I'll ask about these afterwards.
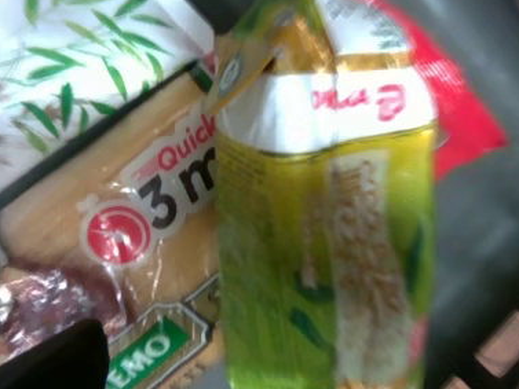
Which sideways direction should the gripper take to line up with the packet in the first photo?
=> left
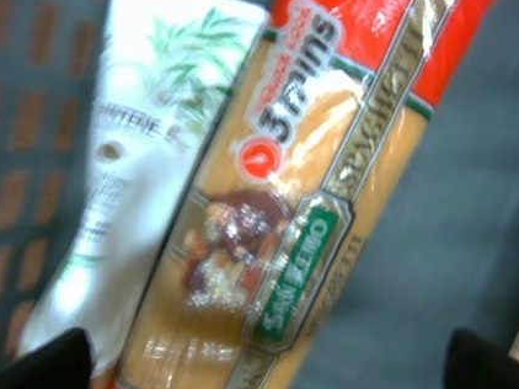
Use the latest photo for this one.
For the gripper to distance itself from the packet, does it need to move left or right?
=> left
